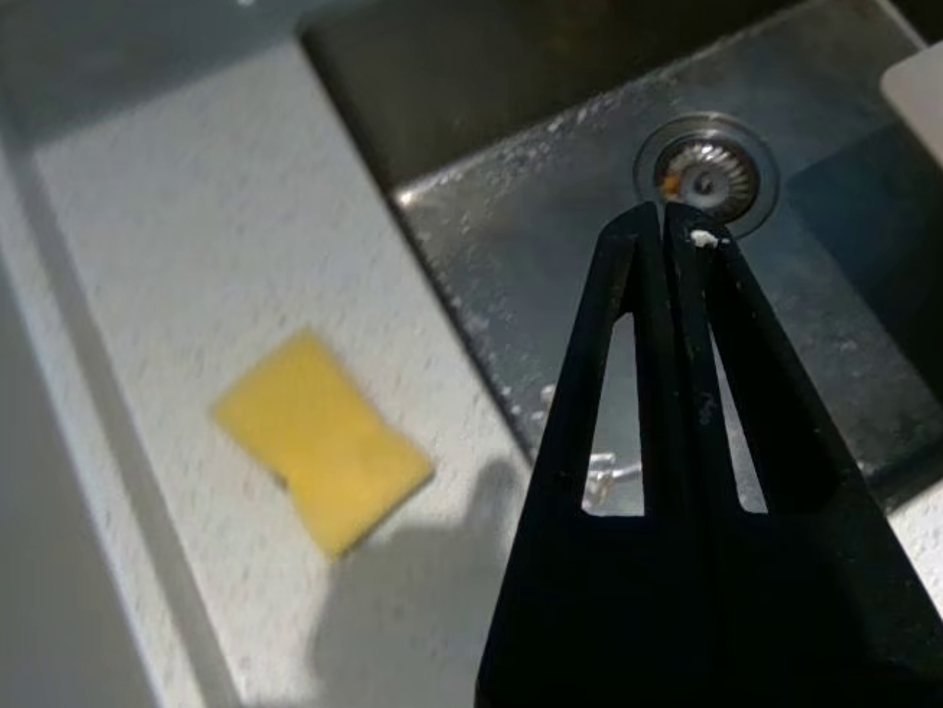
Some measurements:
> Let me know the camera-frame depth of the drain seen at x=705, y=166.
About 73.7 cm
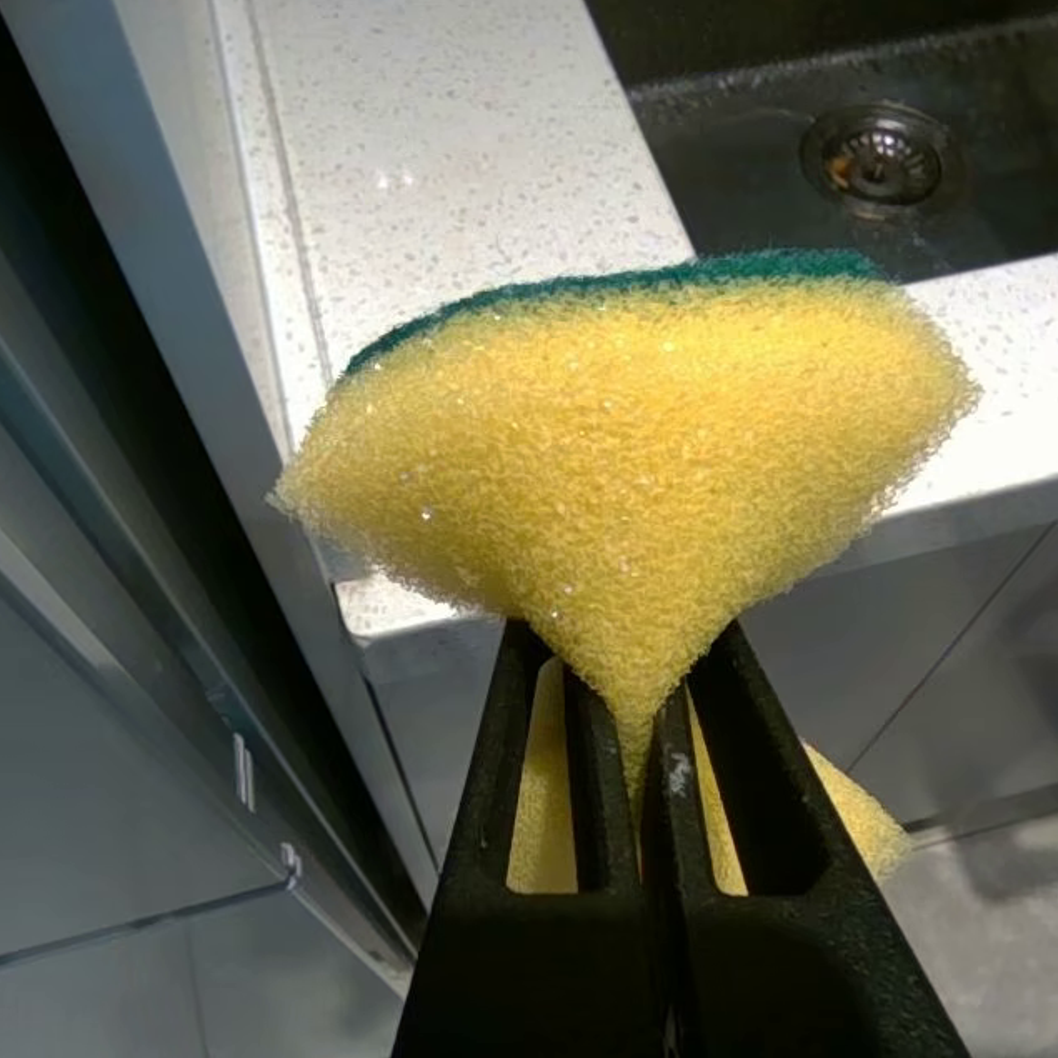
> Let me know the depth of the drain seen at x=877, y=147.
About 74.8 cm
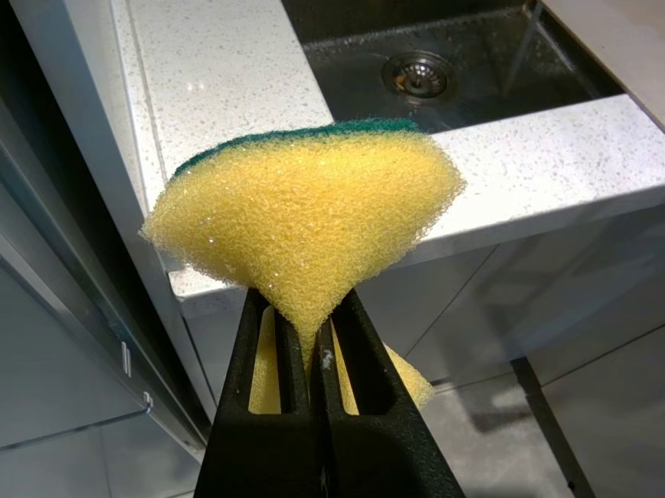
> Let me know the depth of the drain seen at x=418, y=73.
About 74.6 cm
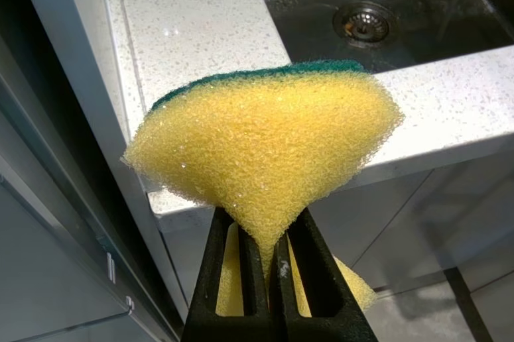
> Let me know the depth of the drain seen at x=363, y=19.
About 74.7 cm
